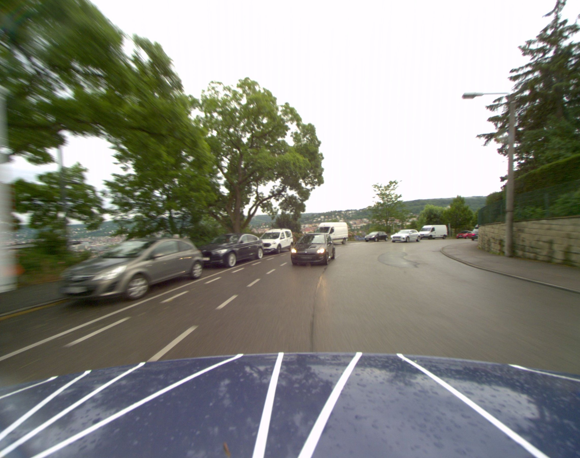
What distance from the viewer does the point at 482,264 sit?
10275 millimetres

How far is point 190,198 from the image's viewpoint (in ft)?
39.9

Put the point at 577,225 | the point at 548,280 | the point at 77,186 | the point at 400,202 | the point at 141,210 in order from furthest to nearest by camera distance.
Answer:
1. the point at 400,202
2. the point at 141,210
3. the point at 77,186
4. the point at 577,225
5. the point at 548,280

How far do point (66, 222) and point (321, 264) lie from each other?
37.1ft

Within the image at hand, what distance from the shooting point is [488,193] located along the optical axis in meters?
17.2

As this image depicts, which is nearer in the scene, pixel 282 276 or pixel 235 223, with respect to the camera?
pixel 282 276

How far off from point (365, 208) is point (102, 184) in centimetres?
4174

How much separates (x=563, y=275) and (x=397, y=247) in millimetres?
12714

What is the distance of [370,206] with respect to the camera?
4462 centimetres

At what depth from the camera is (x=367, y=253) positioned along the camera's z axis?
586 inches

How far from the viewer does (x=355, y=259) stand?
12384 millimetres

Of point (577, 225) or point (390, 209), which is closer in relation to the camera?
point (577, 225)

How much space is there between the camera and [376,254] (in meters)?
14.8

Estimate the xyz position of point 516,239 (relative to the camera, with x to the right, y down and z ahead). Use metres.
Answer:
(11.19, 0.53, 11.91)

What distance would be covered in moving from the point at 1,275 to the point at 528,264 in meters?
14.7

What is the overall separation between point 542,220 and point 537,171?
2.72 metres

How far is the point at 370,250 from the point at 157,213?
14.4m

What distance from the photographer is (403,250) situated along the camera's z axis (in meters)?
17.5

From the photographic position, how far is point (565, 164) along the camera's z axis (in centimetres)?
972

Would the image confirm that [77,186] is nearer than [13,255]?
No

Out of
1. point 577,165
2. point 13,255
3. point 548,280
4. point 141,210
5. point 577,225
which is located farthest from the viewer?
point 141,210

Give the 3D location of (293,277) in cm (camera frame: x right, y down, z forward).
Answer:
(10, 171, 809)

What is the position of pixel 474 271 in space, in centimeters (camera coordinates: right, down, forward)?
(704, 164, 912)
